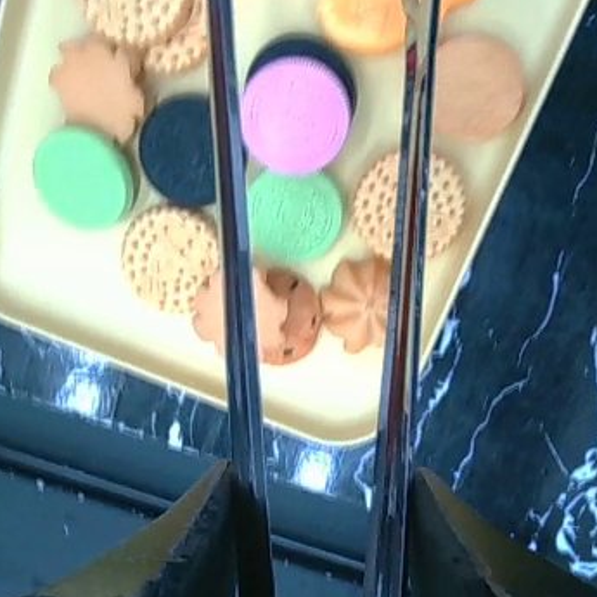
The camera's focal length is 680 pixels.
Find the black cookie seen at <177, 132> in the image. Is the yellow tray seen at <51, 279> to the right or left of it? left
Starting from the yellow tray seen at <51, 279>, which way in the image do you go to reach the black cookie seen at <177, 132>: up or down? up
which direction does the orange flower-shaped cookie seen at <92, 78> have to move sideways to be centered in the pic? right
